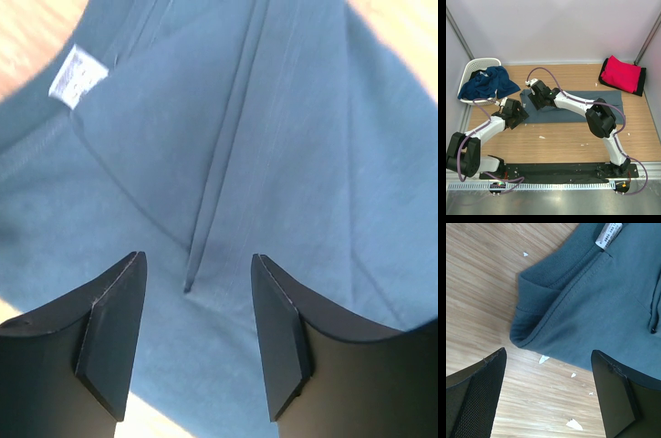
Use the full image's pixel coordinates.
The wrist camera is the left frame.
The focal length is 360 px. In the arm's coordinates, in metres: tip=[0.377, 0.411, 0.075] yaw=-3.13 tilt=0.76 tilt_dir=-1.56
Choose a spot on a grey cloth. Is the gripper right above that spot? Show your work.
Grey cloth: pixel (302, 164)
Spot straight below the gripper: (197, 239)
Offset right in the image ≈ 0.055 m
Offset up in the image ≈ 0.042 m
Image right, in the arm's axes = (cos(yaw), sin(yaw)) = (cos(-3.13), sin(-3.13)) = (-1.000, -0.012)
Image up, in the arm's axes = (-sin(yaw), cos(yaw)) = (0.012, -1.000)
Move = offset right × image right + offset up × image up = 0.055 × (-1.000, -0.012) + 0.042 × (0.012, -1.000) = (-0.054, -0.043) m
Target = tip + move = (0.377, 0.411) + (-0.054, -0.043) = (0.323, 0.368) m
Length of the move = √((-0.054)² + (-0.043)²) = 0.069 m
Lined up (within 0.02 m)? 0.069 ≥ 0.02, so no
